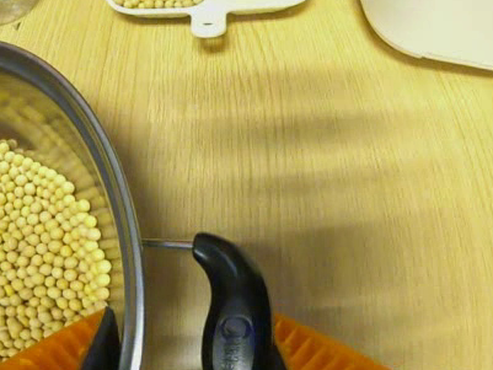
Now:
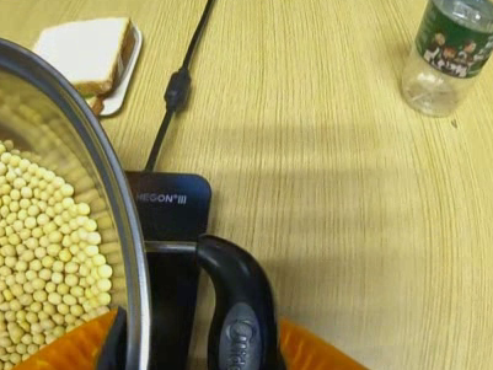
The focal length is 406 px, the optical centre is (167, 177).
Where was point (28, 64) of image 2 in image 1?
on the gripper
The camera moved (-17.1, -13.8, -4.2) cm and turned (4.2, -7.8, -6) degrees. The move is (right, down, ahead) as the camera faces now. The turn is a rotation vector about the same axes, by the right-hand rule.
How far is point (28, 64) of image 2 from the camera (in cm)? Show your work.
Match in image 1: it moves with the camera, so can't triangulate
Depth by eye ≈ 15.2 cm
